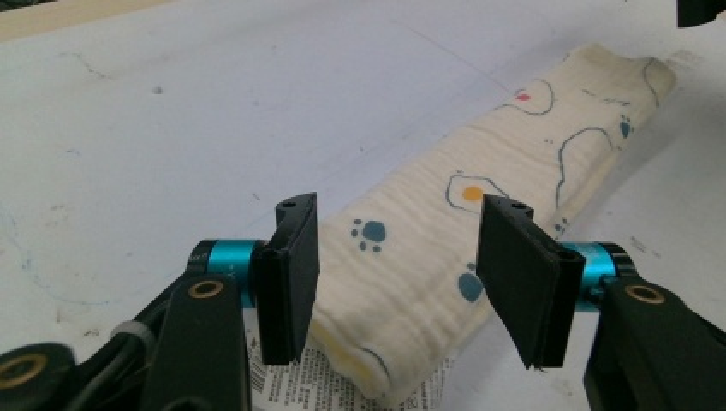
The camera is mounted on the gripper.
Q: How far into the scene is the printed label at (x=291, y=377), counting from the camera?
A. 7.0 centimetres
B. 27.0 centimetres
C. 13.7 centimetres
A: C.
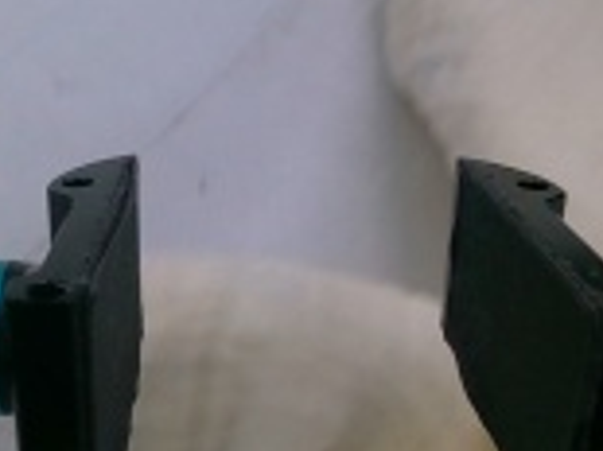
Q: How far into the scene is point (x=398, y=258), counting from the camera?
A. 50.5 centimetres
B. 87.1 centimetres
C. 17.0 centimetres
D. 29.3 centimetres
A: C.
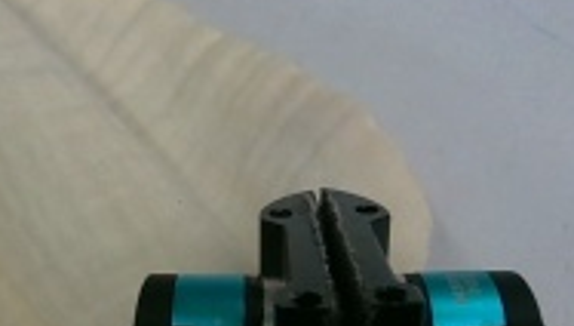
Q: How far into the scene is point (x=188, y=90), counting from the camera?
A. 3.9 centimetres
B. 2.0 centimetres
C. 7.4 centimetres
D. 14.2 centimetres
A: D.
